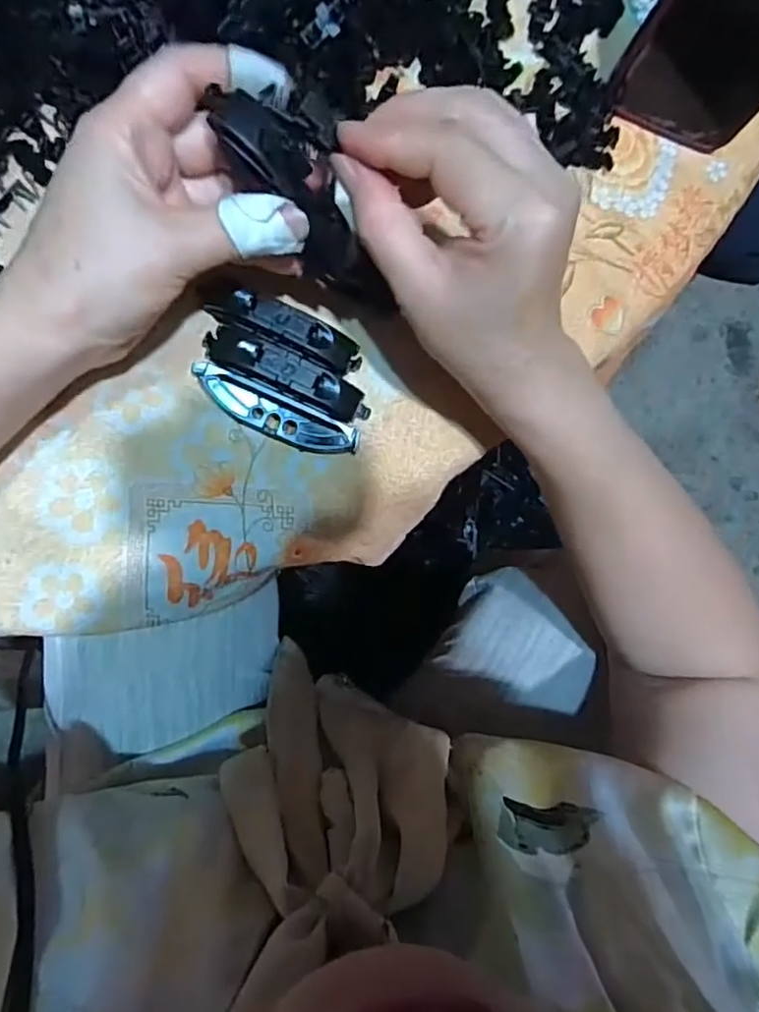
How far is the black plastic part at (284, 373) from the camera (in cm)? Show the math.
Edges: (205, 340), (363, 412)
True size ≈ 8.2 cm
Size in pixels = √((363 - 205)² + (412 - 340)²) = 174 px
Focal length ≈ 620 px
Distance = focal length × true size / size in pixels = 620 × 8.2 / 174 = 29.2 cm
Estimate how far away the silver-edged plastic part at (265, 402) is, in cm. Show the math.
Edges: (192, 372), (358, 446)
True size ≈ 8.5 cm
Size in pixels = √((358 - 192)² + (446 - 372)²) = 182 px
Distance = focal length × true size / size in pixels = 620 × 8.5 / 182 = 29.0 cm
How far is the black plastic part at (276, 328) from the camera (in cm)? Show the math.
Edges: (204, 290), (360, 359)
True size ≈ 8.1 cm
Size in pixels = √((360 - 204)² + (359 - 290)²) = 171 px
Distance = focal length × true size / size in pixels = 620 × 8.1 / 171 = 29.4 cm
